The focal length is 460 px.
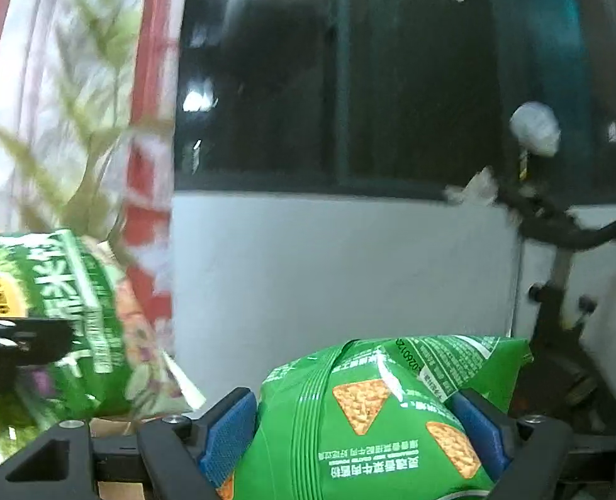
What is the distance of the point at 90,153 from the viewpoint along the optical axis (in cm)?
68.1

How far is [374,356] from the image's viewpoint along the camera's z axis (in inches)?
4.66

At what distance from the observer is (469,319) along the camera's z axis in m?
1.44

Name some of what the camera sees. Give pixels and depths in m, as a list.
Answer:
- chip bag [377,445]: 0.096 m

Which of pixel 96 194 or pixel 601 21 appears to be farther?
pixel 601 21

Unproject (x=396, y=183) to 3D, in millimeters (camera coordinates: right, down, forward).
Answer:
(278, -213, 1471)

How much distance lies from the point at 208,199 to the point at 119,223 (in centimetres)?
42.4

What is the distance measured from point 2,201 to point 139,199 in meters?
0.27

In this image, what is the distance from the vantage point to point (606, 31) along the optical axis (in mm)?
1292

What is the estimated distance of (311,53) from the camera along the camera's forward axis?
1.42 metres

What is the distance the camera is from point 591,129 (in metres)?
1.41

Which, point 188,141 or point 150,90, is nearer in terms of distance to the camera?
point 150,90

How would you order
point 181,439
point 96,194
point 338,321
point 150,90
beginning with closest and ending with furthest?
point 181,439, point 96,194, point 150,90, point 338,321

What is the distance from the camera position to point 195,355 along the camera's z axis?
1098 mm

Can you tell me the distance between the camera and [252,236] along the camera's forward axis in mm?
1188

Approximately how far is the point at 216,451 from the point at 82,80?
0.73 m

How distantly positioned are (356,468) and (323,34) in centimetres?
153.9

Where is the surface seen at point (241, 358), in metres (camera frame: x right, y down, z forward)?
(-0.170, 0.271, 1.151)
